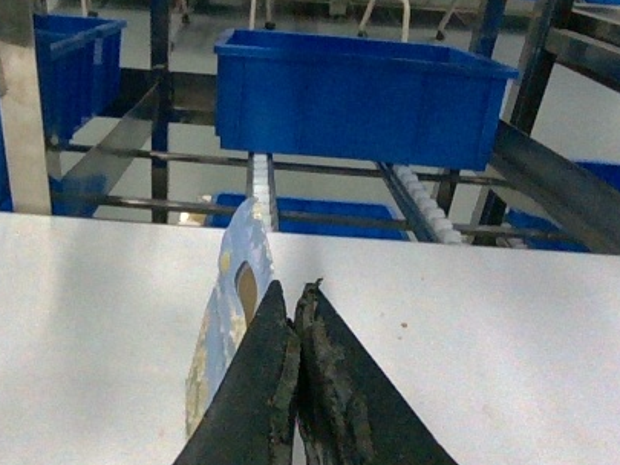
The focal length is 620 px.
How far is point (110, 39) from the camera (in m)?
1.172
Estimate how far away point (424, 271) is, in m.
0.554
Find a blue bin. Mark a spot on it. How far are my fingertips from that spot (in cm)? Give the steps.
Where the fingertips would meet: at (293, 299), depth ≈ 10.1 cm
Blue bin: at (297, 92), depth ≈ 97.9 cm
Forward = object depth − fingertip depth = 97.9 − 10.1 = 87.8 cm
Right of the fingertips ≈ 8.4 cm
Down from the fingertips ≈ -13.0 cm
Total distance = √(forward² + right² + down²) = √(87.8² + 8.4² + (-13.0)²) = 89.2 cm
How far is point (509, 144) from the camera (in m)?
1.078
